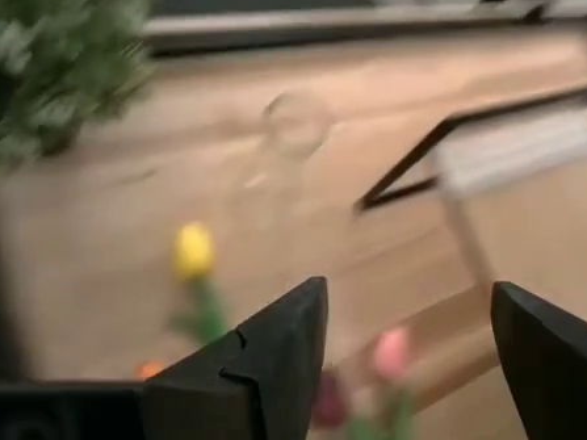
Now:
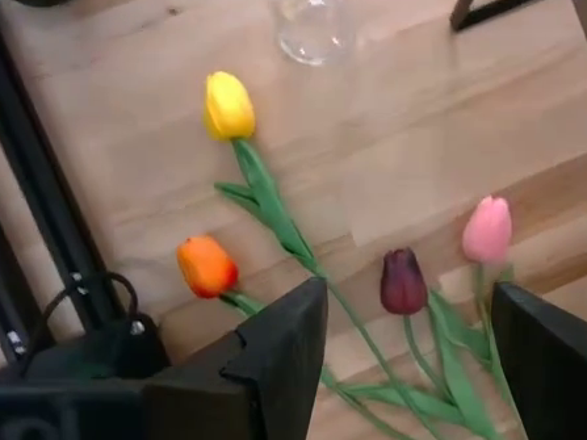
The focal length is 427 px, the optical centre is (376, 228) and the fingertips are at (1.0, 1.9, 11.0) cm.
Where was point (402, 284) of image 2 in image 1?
[328, 400]
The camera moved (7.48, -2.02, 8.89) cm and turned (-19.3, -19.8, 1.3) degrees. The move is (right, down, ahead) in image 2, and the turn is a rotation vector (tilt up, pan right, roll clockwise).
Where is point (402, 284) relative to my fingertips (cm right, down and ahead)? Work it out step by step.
In image 1: (328, 400)
Lens distortion: small
Without the rotation = (328, 400) rotated by (19.3, 19.8, -1.3) degrees = (479, 248)
Disparity in x = 479 - 402 = 77 px
Pixels from centre = 479 - 376 = 103 px
Depth = (focal length * move right - pixels from centre * move ahead) / disparity = (427 * 7.48 - 103 * 8.89) / 77 = (3193.96 - 915.67) / 77 = 2278.29 / 77 = 29.6 cm
Right of the camera = (x - centre x) * depth / focal length = (402 - 376) * 29.6 / 427 = 1.8 cm
Down from the camera = (y - centre y) * depth / focal length = (284 - 228) * 29.6 / 427 = 3.9 cm
From the fingertips = (right, down, depth) - fingertips = (1.8, 3.9, 29.6) - (1.0, 1.9, 11.0) = (0.8, 2.0, 18.6) cm
Between the fingers? no
